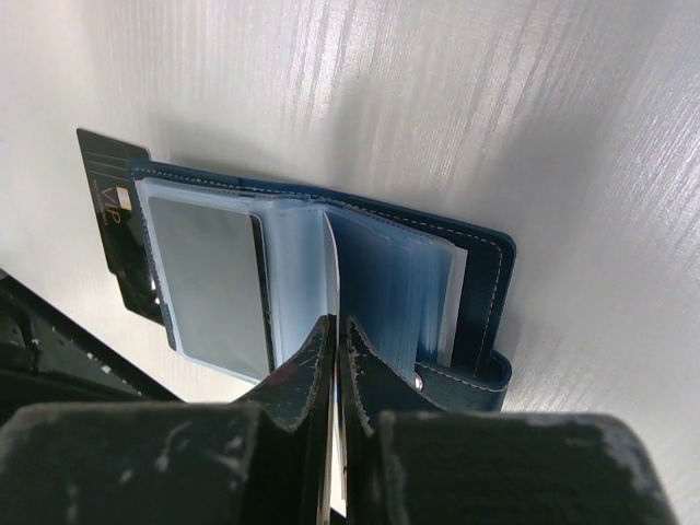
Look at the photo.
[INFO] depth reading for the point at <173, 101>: 172 mm
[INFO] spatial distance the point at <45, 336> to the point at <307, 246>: 309 mm
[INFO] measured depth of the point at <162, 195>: 171 mm
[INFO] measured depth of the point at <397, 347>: 150 mm
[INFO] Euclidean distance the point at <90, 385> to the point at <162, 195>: 251 mm
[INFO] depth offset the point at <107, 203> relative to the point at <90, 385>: -118 mm
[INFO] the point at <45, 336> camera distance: 350 mm
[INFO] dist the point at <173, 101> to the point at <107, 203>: 83 mm
